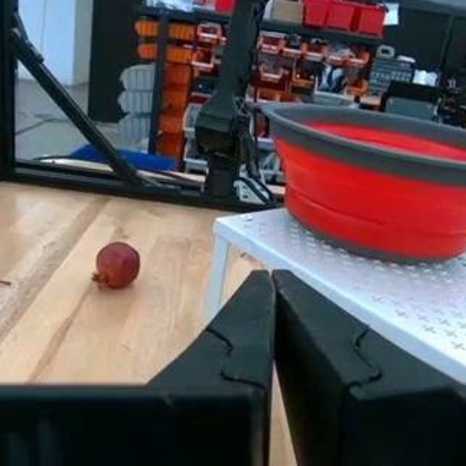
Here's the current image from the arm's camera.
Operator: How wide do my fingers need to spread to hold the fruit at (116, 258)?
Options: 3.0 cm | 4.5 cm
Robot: 4.5 cm
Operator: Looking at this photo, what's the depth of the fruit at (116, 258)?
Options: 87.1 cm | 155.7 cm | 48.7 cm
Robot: 48.7 cm
